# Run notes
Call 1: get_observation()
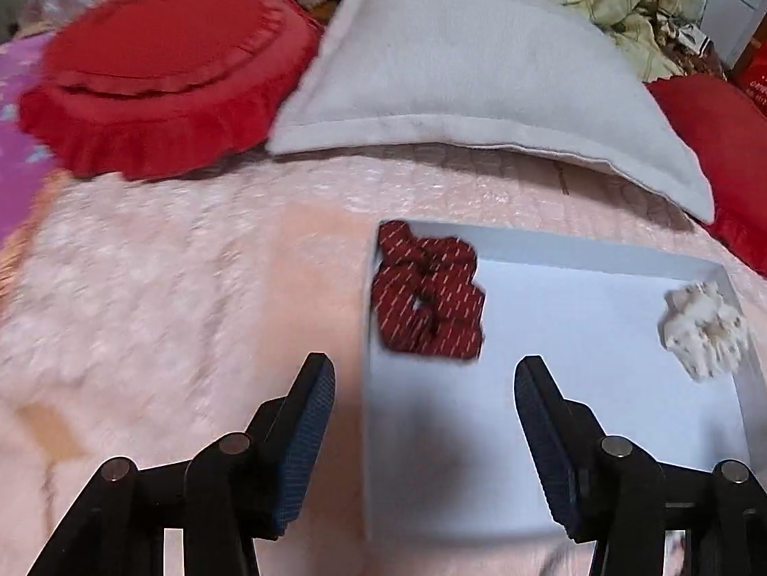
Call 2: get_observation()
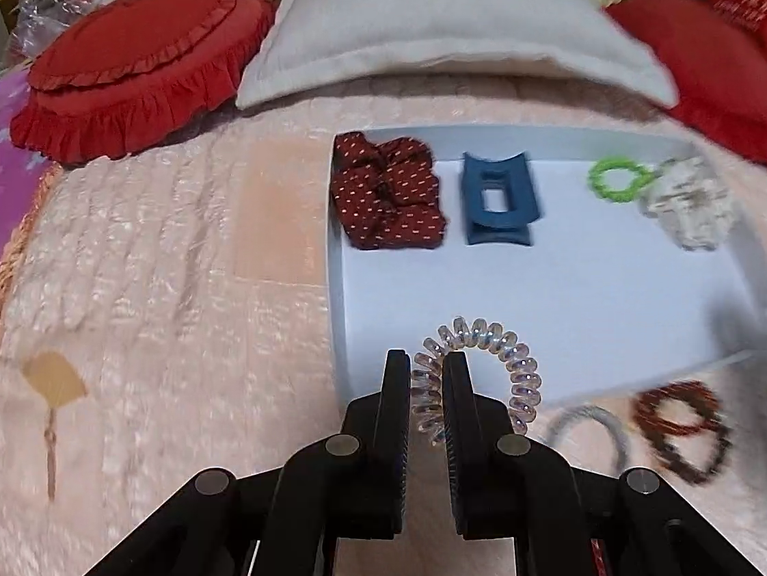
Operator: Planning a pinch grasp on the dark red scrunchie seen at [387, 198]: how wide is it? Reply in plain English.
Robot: I'd say 70 millimetres.
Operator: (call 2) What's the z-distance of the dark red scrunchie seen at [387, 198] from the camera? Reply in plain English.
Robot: Roughly 270 millimetres.
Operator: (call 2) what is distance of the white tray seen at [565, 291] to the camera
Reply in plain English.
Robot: 267 millimetres.
